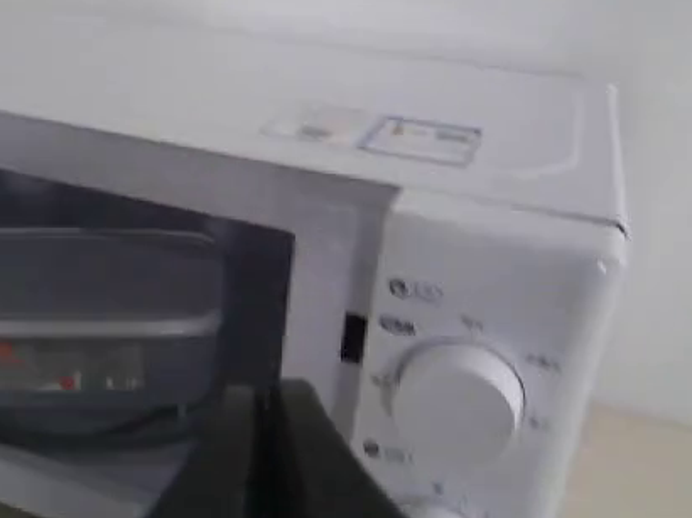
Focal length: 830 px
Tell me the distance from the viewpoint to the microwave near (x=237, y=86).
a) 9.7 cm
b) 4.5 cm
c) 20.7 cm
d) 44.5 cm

d)

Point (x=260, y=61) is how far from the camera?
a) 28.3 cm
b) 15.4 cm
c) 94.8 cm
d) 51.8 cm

d)

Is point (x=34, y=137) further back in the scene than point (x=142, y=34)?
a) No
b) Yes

a)

